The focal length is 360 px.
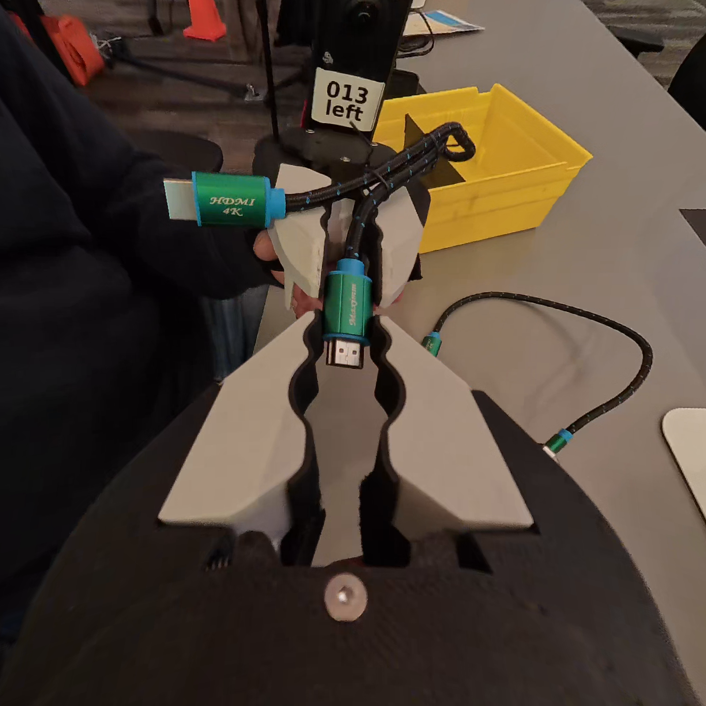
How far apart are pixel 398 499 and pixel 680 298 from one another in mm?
541

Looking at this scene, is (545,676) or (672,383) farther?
(672,383)

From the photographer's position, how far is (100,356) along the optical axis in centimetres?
26.3

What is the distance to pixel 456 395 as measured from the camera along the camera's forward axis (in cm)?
9.3

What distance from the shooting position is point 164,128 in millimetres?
2032

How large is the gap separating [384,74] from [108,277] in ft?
0.86

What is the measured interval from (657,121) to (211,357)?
2.982 feet

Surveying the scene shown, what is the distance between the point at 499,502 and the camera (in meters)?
0.07

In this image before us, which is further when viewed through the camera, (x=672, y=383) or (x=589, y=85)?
(x=589, y=85)

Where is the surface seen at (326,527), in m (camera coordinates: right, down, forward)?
(-0.023, 0.145, 0.292)

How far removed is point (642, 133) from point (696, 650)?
0.79 meters

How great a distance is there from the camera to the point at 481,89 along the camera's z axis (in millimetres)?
772

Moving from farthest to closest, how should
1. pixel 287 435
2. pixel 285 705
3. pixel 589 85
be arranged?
pixel 589 85
pixel 287 435
pixel 285 705

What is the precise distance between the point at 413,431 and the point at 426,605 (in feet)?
0.12

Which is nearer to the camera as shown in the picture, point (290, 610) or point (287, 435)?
point (290, 610)

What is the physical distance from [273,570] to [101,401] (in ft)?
0.91

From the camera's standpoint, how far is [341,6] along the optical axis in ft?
0.56

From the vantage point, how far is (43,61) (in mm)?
265

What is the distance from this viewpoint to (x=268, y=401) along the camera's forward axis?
0.09 m

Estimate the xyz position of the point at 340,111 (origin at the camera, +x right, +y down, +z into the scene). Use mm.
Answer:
(-8, -146, 215)

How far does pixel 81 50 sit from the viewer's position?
2.25 metres

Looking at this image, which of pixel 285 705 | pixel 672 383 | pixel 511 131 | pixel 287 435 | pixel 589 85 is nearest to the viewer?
pixel 285 705

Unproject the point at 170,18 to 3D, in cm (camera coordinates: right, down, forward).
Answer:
(-156.5, -283.9, 299.1)
